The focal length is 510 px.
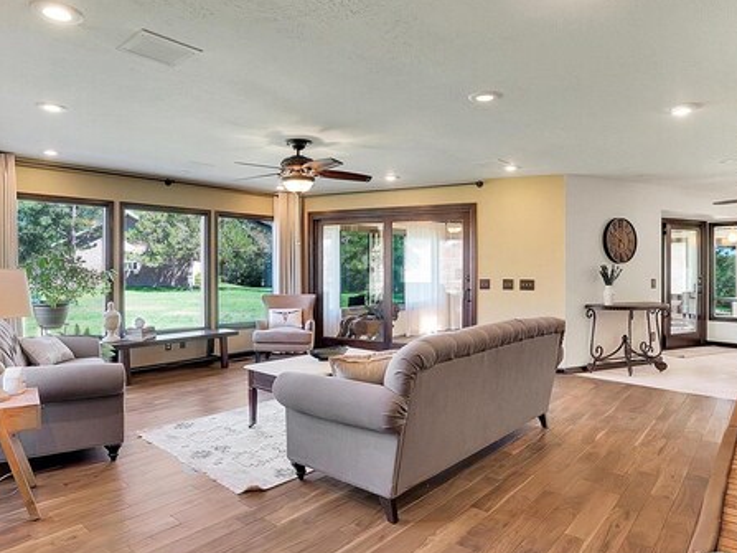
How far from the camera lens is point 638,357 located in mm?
6787

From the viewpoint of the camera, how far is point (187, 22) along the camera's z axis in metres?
2.37

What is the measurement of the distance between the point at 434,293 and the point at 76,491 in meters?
5.40

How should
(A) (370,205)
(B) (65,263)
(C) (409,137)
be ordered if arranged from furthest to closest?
1. (A) (370,205)
2. (B) (65,263)
3. (C) (409,137)

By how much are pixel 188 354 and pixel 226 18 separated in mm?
5199

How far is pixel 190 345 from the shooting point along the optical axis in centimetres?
675

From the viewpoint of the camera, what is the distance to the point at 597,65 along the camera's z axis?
2873 millimetres

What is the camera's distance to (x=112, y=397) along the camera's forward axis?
343 cm

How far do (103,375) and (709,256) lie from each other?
363 inches

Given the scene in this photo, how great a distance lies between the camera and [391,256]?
24.9 ft

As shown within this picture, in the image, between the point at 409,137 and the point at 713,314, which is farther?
the point at 713,314

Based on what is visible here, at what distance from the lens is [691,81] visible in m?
3.14

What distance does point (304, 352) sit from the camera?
6593 millimetres

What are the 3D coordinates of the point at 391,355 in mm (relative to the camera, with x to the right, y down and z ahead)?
(132, 459, 2941)

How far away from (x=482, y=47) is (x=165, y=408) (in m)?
4.00

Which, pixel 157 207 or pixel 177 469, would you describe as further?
pixel 157 207

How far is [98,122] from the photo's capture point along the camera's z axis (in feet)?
13.3

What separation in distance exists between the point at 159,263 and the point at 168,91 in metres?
3.73

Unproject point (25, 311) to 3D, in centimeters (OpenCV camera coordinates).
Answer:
(-182, 19, 270)

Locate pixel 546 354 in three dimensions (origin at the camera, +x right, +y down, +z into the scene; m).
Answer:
(1.35, 0.59, 3.87)

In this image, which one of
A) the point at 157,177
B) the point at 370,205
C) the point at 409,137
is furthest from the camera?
the point at 370,205

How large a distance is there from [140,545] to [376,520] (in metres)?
1.12

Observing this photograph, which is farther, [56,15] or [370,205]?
[370,205]
